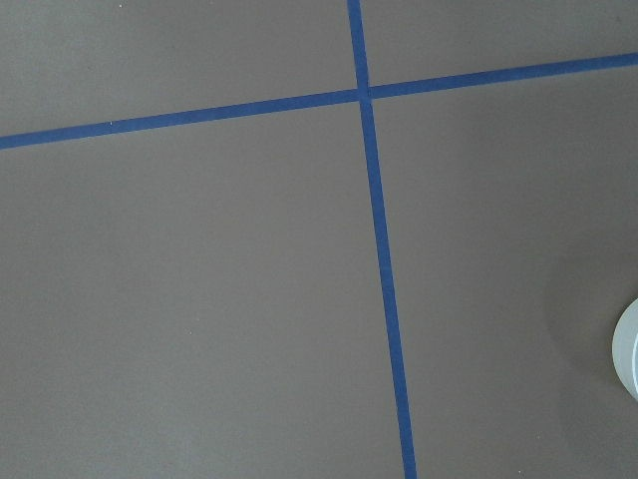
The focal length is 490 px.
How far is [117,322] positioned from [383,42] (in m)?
0.311

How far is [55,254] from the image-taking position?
39.6 cm

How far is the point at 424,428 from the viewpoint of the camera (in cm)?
39.2

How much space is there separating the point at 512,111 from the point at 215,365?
1.022ft

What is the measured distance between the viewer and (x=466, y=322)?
0.385 m

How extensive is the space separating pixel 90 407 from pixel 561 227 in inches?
16.17

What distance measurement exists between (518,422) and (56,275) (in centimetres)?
39.3

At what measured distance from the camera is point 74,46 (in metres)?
0.387

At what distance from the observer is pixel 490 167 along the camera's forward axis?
14.96 inches

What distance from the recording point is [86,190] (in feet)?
1.289

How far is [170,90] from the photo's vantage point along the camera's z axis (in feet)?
1.270

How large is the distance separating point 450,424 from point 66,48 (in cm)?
43.0

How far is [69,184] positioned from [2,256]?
8.3cm

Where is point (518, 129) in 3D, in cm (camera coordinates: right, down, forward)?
(12.1, -8.5, 37.8)

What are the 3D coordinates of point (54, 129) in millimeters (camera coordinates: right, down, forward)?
(-249, -89, 391)

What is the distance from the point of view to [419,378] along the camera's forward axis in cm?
39.0

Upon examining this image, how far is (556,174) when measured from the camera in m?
0.378

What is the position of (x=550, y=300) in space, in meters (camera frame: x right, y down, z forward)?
(0.147, 0.048, 0.382)
